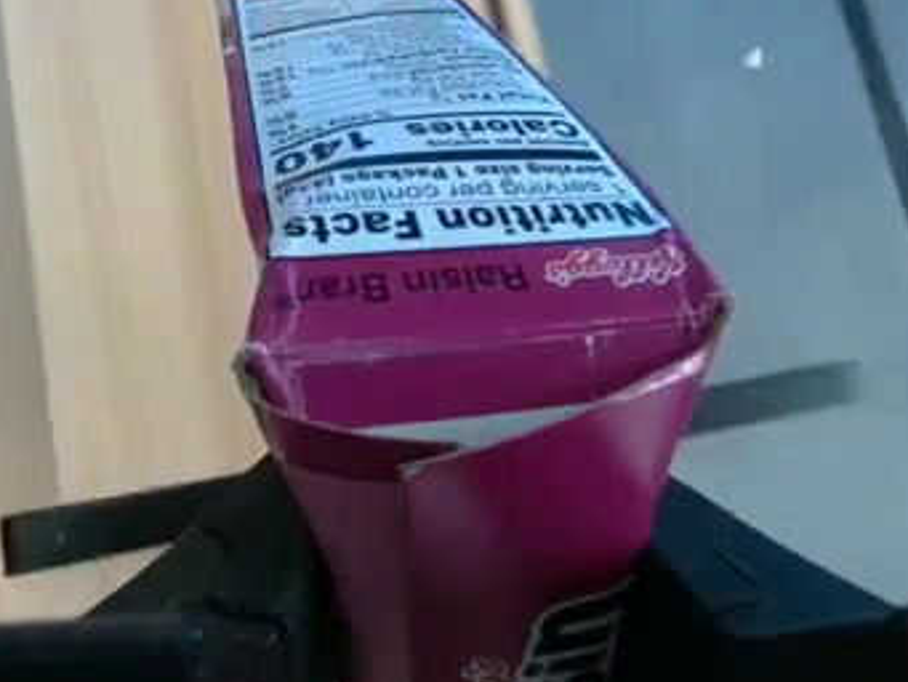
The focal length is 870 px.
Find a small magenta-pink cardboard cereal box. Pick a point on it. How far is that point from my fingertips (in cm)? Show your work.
Where the fingertips would meet: at (452, 452), depth ~ 10.9 cm
Small magenta-pink cardboard cereal box: at (491, 307), depth ~ 6.3 cm
Ahead = object depth - fingertip depth = 6.3 - 10.9 = -4.6 cm
Right of the fingertips ~ -0.2 cm
Down from the fingertips ~ -1.8 cm
Straight-line distance = sqrt(ahead**2 + right**2 + down**2) = sqrt((-4.6)**2 + (-0.2)**2 + (-1.8)**2) = 4.9 cm
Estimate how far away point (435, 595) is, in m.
0.068
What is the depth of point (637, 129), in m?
1.501
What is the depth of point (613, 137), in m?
1.483
